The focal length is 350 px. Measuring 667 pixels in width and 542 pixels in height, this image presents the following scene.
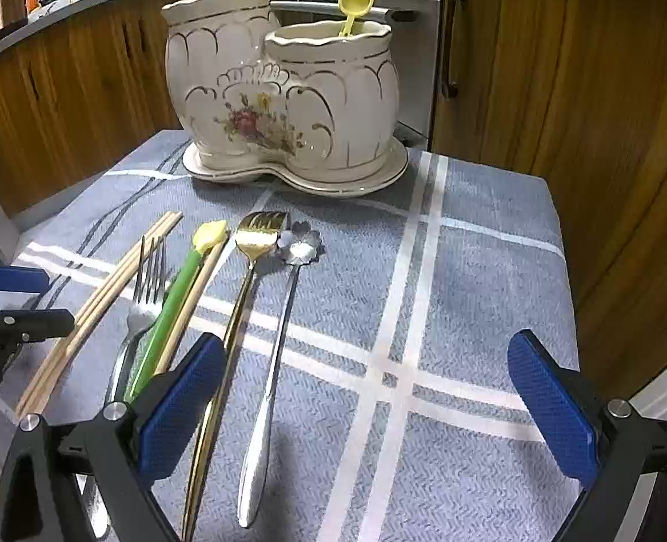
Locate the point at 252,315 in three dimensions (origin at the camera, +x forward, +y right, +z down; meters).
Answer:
(0.188, -0.044, 0.025)

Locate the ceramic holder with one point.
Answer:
[282,94]

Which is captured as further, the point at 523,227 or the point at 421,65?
the point at 421,65

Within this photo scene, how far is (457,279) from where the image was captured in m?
0.197

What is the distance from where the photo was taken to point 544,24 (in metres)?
0.233

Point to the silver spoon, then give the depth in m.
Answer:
(276, 357), 0.171 m

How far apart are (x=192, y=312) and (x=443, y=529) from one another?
0.168 metres

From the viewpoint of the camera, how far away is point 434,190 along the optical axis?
25.3cm

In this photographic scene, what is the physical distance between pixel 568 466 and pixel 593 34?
0.338 meters

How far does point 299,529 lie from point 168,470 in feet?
0.241

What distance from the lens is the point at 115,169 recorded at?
316mm

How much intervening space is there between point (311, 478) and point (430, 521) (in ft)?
0.169

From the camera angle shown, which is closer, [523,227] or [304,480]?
[304,480]

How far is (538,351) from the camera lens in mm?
88

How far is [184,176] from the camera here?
29.1cm

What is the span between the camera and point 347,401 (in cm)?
15.3

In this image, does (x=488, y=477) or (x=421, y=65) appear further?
(x=421, y=65)

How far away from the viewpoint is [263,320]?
186mm

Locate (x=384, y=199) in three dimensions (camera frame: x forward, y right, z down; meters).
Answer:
(0.251, 0.037, -0.052)
